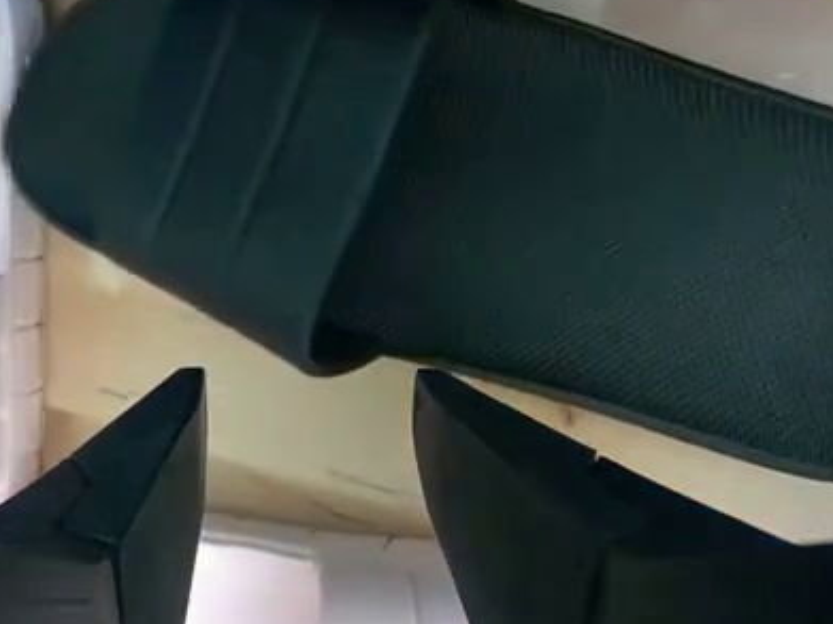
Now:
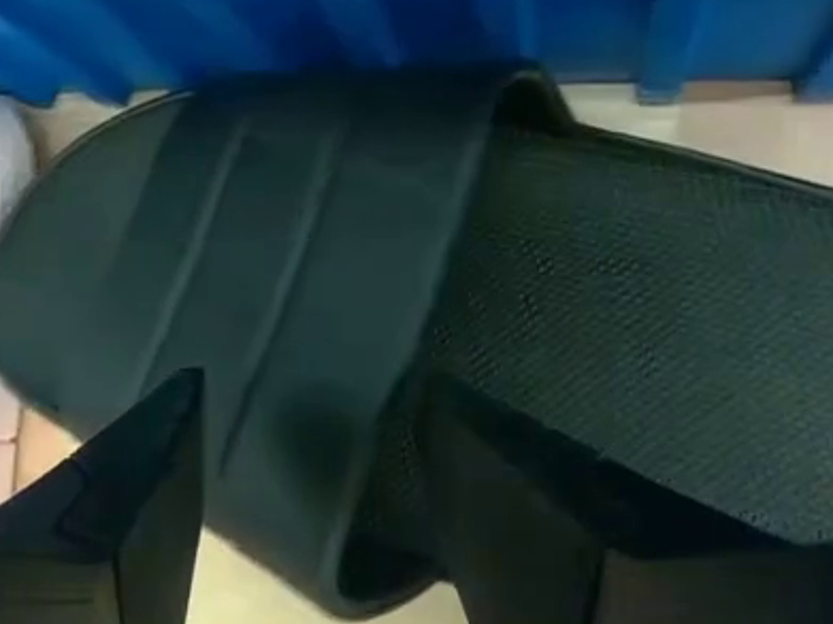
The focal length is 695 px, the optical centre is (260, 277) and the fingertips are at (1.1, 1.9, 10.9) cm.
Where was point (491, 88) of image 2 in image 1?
out of view
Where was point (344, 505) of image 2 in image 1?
[313, 300]
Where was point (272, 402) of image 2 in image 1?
[262, 229]
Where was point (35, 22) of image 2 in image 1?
out of view
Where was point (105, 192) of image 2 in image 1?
[119, 46]
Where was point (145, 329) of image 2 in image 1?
[162, 172]
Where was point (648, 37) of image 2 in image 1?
out of view
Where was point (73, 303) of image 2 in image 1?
[95, 146]
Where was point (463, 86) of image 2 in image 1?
out of view
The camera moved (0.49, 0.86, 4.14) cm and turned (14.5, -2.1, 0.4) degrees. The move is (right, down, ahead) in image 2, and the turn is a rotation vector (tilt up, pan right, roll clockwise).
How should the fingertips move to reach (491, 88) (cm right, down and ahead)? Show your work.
Match in image 1: out of view, so can't triangulate
Depth ≈ 12.6 cm
Right of the camera = (x − centre x) × depth ÷ focal length = (491 − 260) × 12.6 ÷ 695 = 4.2 cm
Down from the camera = (y − centre y) × depth ÷ focal length = (88 − 277) × 12.6 ÷ 695 = -3.4 cm
Offset = (right, down, depth) − fingertips = (4.2, -3.4, 12.6) − (1.1, 1.9, 10.9) = (3.1, -5.3, 1.7) cm
Between the fingers? no
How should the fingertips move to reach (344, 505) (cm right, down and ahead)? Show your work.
Match in image 1: (313, 300)
Lens distortion: small, but the shift is too small to rely on once the turn is undone
Depth ≈ 11.2 cm
Right of the camera = (x − centre x) × depth ÷ focal length = (344 − 260) × 11.2 ÷ 695 = 1.4 cm
Down from the camera = (y − centre y) × depth ÷ focal length = (505 − 277) × 11.2 ÷ 695 = 3.7 cm
Offset = (right, down, depth) − fingertips = (1.4, 3.7, 11.2) − (1.1, 1.9, 10.9) = (0.3, 1.8, 0.3) cm
Between the fingers? no
